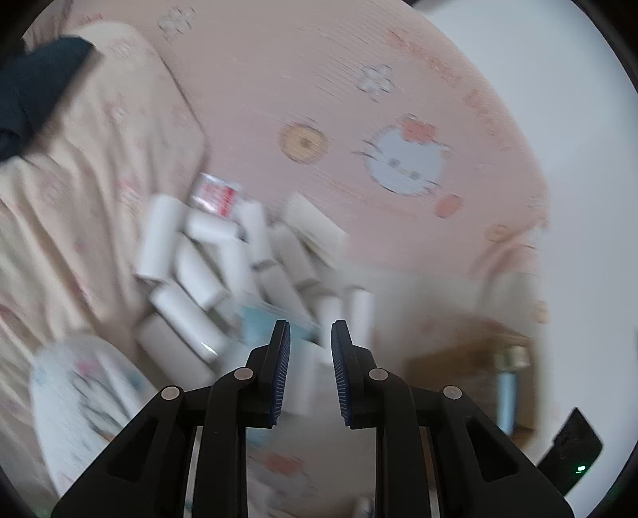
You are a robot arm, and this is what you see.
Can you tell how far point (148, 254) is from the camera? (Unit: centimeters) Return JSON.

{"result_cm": 25}

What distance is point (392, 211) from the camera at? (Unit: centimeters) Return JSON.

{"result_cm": 47}

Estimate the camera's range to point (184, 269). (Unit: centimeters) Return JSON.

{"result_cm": 28}

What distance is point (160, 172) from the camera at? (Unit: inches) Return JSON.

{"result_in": 10}

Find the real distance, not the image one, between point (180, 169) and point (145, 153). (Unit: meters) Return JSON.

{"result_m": 0.07}

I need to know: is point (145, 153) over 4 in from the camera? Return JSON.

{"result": true}

